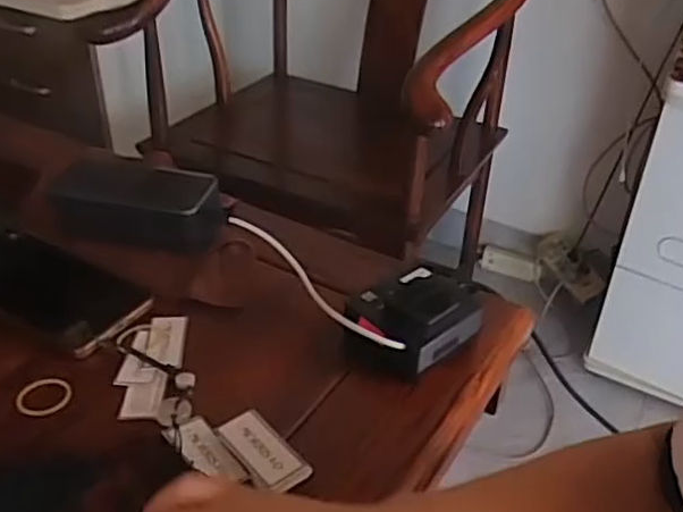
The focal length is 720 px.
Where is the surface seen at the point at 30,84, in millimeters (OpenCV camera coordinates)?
(-736, -406, 1787)

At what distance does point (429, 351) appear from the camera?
0.49m

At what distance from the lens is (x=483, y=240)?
185.9cm

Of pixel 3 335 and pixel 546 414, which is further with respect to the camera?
pixel 546 414

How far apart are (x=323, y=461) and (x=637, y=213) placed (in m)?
1.10

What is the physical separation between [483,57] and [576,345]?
75.4 centimetres

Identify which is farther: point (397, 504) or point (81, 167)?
point (81, 167)

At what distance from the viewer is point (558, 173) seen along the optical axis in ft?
5.85

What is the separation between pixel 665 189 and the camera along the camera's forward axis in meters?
1.29

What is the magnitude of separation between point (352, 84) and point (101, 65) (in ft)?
3.73

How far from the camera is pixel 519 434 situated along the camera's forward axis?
1400 mm

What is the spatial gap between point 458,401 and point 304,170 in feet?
2.92

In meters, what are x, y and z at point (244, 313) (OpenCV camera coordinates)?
(-0.073, 0.044, 0.557)

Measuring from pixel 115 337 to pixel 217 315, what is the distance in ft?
0.24

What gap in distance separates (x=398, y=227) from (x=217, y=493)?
1.09m

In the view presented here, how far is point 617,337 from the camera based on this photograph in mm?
1462

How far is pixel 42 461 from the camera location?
0.45 meters

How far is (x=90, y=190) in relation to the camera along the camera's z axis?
0.63 metres

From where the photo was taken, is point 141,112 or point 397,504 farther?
point 141,112

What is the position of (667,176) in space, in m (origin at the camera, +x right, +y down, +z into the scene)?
(0.597, -0.145, 1.280)

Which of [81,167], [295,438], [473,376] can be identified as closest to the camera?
[295,438]

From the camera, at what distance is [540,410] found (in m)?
1.42

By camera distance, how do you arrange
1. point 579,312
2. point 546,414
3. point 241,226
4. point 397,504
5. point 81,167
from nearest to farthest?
point 397,504 → point 241,226 → point 81,167 → point 546,414 → point 579,312
